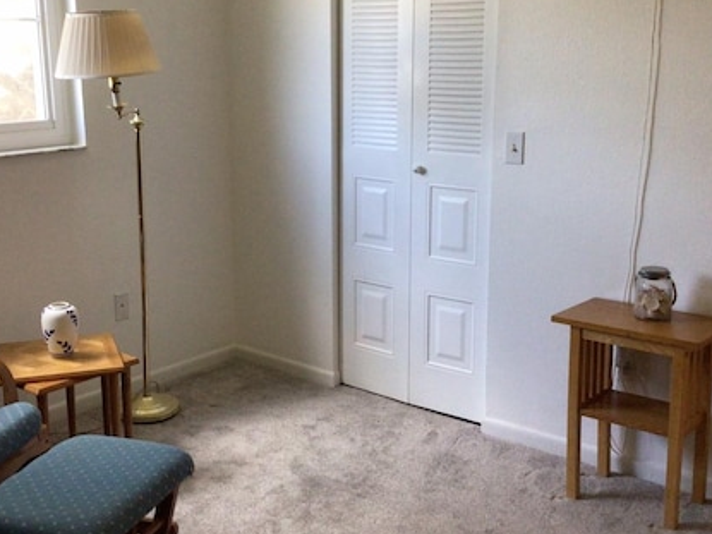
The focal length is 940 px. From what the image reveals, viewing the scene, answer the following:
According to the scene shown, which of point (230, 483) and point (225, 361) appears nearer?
point (230, 483)

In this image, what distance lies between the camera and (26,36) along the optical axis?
350cm

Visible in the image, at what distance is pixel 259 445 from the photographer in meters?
3.50

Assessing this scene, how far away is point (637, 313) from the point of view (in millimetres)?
2995

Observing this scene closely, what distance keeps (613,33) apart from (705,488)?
1.50m

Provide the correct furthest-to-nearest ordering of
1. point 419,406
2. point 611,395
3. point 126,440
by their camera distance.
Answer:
point 419,406, point 611,395, point 126,440

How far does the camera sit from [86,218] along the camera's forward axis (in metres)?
3.69

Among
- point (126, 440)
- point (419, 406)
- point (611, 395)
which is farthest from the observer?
point (419, 406)

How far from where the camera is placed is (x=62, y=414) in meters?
3.75

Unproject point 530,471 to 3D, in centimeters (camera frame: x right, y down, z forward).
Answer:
(61, 71, 331)

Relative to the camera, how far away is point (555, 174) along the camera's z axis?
3.26 meters

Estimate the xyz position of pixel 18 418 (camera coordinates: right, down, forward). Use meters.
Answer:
(-0.97, 0.44, 2.67)

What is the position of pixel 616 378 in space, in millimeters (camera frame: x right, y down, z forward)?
(885, 379, 3255)

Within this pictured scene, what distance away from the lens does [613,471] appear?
3297mm

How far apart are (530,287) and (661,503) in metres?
0.83

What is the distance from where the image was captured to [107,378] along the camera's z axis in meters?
3.08

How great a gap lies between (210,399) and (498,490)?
134 cm

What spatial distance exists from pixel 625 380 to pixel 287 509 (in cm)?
121

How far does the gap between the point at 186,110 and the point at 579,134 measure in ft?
5.60

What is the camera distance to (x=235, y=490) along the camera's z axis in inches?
125

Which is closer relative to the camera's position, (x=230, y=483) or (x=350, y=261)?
(x=230, y=483)

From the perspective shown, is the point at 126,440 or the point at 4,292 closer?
the point at 126,440

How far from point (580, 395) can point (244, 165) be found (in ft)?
6.22
